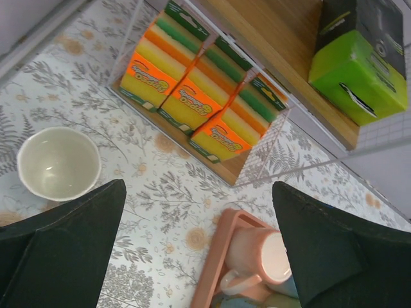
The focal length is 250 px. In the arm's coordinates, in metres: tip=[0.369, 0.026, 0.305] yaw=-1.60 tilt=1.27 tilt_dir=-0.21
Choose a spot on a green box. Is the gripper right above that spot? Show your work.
Green box: at (356, 71)
Where the gripper would land: (105, 221)
Offset right in the image ≈ 0.167 m
Offset up in the image ≈ 0.133 m
Image right, in the arm's axes = (cos(yaw), sin(yaw)) = (cos(-1.60), sin(-1.60)) = (-0.029, -1.000)
Image up, in the arm's axes = (-sin(yaw), cos(yaw)) = (1.000, -0.029)
Move = offset right · image right + offset up · image up = 0.167 · (-0.029, -1.000) + 0.133 · (1.000, -0.029) = (0.128, -0.171) m
Goal = tip + move = (0.369, 0.026) + (0.128, -0.171) = (0.497, -0.145) m
Length of the move = √(0.128² + (-0.171)²) = 0.214 m
Lined up (within 0.02 m)? 0.214 ≥ 0.02, so no
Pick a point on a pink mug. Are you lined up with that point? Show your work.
Pink mug: at (260, 257)
Where the gripper would land: (105, 221)
Offset right in the image ≈ 0.207 m
Offset up in the image ≈ -0.050 m
Image right, in the arm's axes = (cos(yaw), sin(yaw)) = (cos(-1.60), sin(-1.60)) = (-0.029, -1.000)
Image up, in the arm's axes = (-sin(yaw), cos(yaw)) = (1.000, -0.029)
Move = offset right · image right + offset up · image up = 0.207 · (-0.029, -1.000) + (-0.050) · (1.000, -0.029) = (-0.056, -0.206) m
Goal = tip + move = (0.369, 0.026) + (-0.056, -0.206) = (0.313, -0.180) m
Length of the move = √((-0.056)² + (-0.206)²) = 0.213 m
Lined up (within 0.02 m)? 0.213 ≥ 0.02, so no
